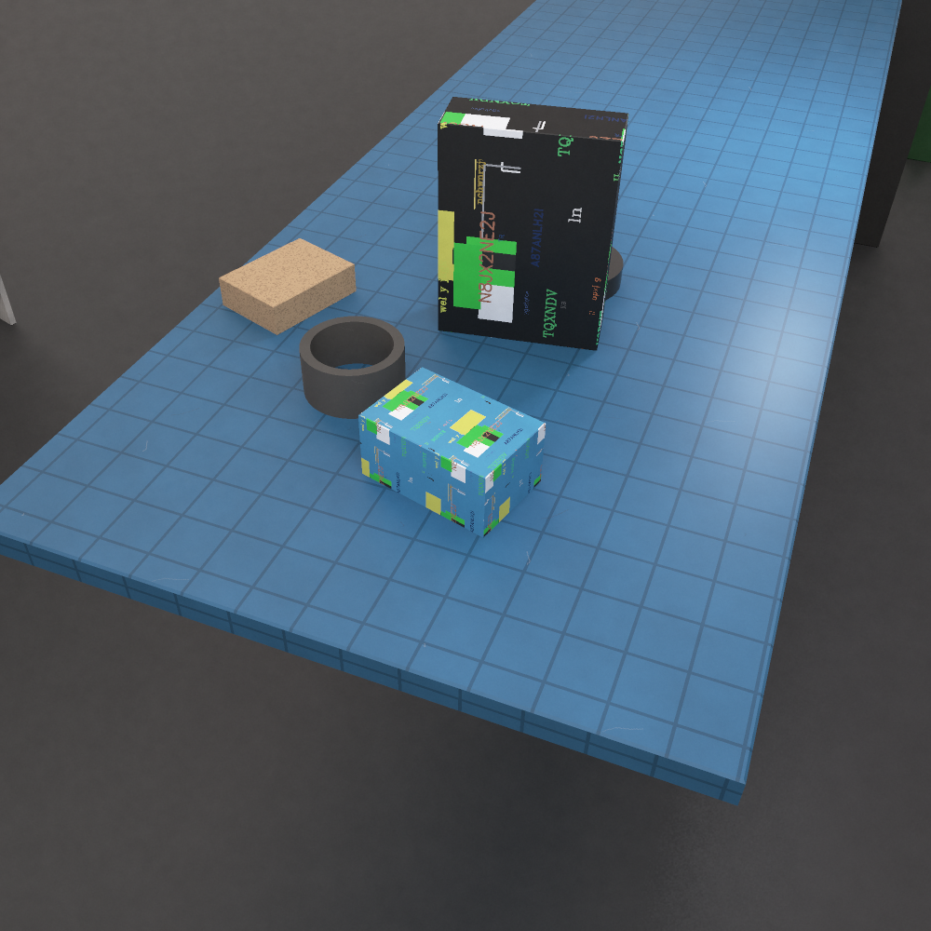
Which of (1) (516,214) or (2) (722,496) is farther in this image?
(1) (516,214)

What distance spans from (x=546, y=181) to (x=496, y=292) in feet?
0.42

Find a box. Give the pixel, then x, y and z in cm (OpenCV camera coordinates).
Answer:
(526, 219), at (5.6, -22.5, 91.1)

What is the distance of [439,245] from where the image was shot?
947mm

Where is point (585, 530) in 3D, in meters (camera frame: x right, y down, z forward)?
(0.096, 0.052, 0.801)

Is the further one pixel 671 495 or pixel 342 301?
pixel 342 301

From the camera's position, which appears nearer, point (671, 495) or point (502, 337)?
point (671, 495)

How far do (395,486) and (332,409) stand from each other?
4.58 inches

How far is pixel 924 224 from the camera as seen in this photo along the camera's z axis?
2.83 m

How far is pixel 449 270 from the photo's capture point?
0.96 metres

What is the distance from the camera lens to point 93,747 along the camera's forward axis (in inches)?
59.89

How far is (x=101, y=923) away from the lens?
1323 millimetres

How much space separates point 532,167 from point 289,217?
80.53 inches

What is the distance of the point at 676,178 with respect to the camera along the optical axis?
1283 mm

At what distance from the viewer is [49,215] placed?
2.78 m

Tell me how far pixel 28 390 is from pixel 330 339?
1498mm

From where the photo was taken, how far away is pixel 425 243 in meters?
1.15

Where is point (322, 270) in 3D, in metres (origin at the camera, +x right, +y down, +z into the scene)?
(-0.148, -0.202, 1.032)
